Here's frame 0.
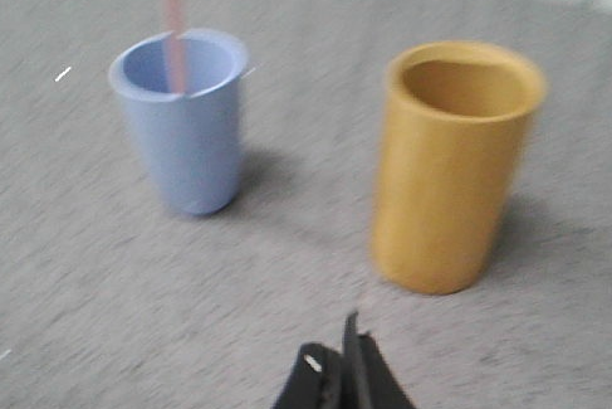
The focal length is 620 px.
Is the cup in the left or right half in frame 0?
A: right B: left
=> A: right
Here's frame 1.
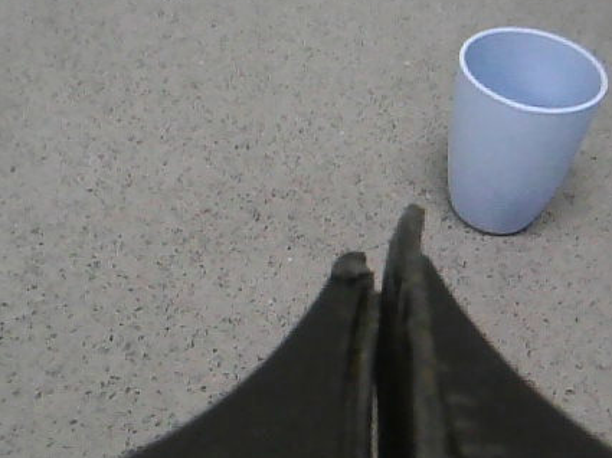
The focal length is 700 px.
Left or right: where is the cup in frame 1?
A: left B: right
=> B: right
